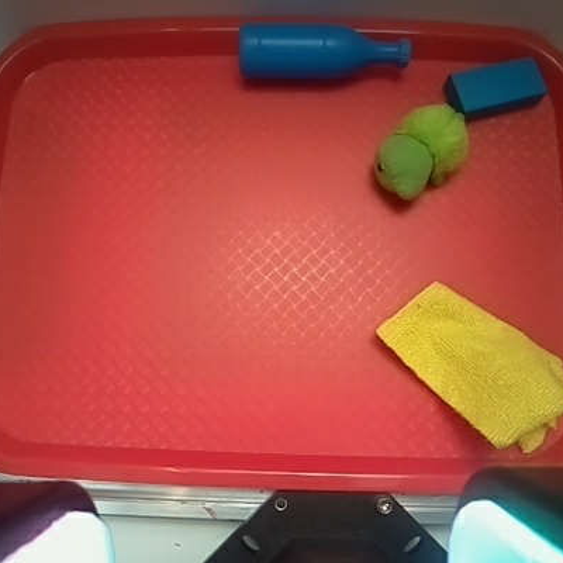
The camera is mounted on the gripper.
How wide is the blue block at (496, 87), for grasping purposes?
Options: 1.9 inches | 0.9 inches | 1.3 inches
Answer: 1.3 inches
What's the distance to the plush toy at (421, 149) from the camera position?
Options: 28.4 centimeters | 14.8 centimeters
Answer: 28.4 centimeters
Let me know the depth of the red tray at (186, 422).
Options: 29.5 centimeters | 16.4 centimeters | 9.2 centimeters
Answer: 29.5 centimeters
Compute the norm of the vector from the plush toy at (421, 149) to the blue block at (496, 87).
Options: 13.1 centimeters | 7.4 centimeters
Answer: 7.4 centimeters
